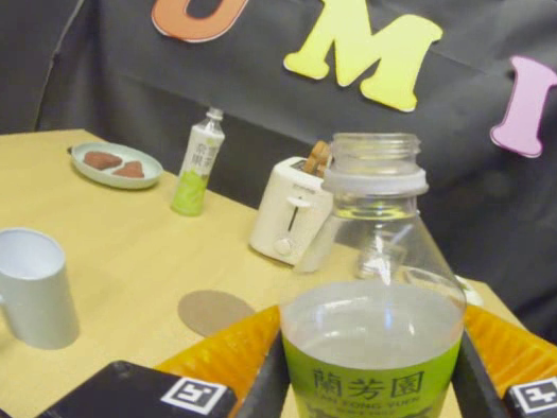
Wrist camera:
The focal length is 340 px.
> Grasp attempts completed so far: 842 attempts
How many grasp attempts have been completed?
842 attempts
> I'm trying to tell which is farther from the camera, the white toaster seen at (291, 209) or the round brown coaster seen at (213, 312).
The white toaster
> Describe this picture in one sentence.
A gripper with orange fingers holds a clear bottle with a green label over a light wooden table set with a mug, a plate, another bottle and a white toaster, in front of a black backdrop with colourful letters.
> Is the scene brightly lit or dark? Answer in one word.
Bright
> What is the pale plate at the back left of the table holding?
Two reddish-brown pieces that look like food are on the plate.
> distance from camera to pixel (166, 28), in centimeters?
77.2 centimetres
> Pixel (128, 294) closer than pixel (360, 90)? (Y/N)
Y
